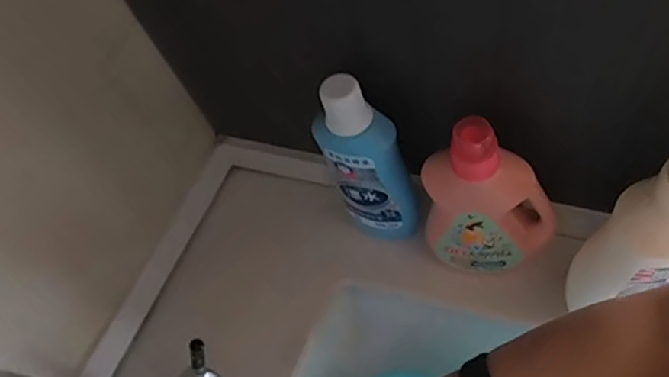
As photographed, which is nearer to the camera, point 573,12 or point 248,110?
point 573,12

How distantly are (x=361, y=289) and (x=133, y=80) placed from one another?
1.126 feet

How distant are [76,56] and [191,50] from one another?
0.368 ft

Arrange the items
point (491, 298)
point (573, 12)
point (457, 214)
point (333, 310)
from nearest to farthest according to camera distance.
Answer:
point (573, 12) → point (457, 214) → point (491, 298) → point (333, 310)

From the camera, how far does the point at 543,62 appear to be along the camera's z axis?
501mm

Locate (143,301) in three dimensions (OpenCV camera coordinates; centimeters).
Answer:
(-21.8, 13.7, 75.5)

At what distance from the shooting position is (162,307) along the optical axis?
0.757m

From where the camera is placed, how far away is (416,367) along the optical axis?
736 millimetres

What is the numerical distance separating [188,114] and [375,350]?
0.375 meters

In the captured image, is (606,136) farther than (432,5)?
Yes

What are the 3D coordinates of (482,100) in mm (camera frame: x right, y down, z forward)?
(145, -85, 560)

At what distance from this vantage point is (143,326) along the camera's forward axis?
2.463 ft

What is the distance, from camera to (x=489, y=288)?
2.185 ft

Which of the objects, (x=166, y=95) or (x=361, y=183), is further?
(x=166, y=95)

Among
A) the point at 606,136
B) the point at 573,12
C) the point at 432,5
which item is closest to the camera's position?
the point at 573,12

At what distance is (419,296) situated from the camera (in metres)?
0.696

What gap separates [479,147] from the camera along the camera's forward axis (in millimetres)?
518

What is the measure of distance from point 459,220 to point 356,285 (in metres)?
0.190

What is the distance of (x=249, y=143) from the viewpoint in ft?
2.669

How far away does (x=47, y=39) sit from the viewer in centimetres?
62.0

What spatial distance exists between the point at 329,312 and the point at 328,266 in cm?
5.7

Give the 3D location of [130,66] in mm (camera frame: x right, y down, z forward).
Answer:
(-207, -127, 701)

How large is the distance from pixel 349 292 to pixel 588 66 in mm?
399
